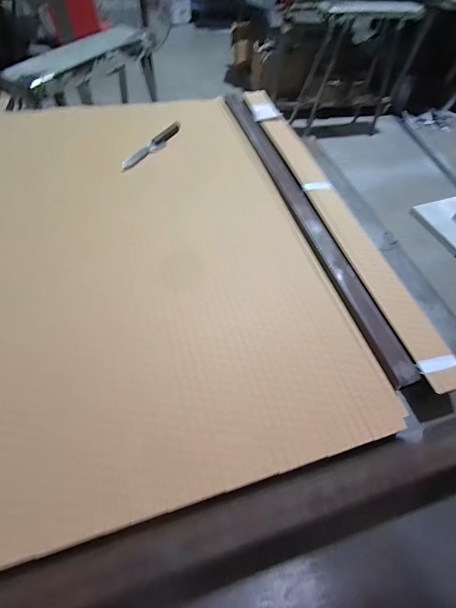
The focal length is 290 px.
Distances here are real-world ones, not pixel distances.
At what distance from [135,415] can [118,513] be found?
4.48 inches

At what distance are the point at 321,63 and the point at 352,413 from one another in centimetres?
267.9

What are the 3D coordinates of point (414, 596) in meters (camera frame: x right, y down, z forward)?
(0.240, 0.378, 0.375)

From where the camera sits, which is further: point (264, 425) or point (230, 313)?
point (230, 313)

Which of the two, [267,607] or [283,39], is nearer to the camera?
[267,607]

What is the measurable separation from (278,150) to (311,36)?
6.691 ft

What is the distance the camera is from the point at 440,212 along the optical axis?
1953 mm

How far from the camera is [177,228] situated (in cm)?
62.4

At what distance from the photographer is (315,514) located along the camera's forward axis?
0.338 meters

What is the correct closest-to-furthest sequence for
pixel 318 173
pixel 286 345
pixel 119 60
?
pixel 286 345 < pixel 318 173 < pixel 119 60

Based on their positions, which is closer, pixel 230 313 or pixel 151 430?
pixel 151 430

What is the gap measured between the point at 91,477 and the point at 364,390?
400mm

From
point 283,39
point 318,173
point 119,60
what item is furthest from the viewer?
point 283,39

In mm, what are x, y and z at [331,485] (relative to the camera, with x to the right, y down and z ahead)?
(127, 223, 356)

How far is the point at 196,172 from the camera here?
72.7 centimetres

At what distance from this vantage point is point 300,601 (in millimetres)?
355

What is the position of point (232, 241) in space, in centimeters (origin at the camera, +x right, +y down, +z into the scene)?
(1.0, -13.3, 61.3)

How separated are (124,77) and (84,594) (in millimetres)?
1979

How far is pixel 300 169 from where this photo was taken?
0.752m

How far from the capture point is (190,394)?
42.7 centimetres

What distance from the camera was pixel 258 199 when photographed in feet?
2.240

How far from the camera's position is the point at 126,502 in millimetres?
353

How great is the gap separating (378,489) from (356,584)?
13.1cm
